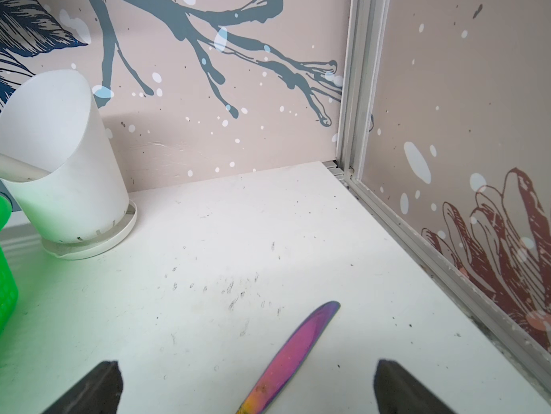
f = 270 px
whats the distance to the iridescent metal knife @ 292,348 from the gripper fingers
around 143 mm
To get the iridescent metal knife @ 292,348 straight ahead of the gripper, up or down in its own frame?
down
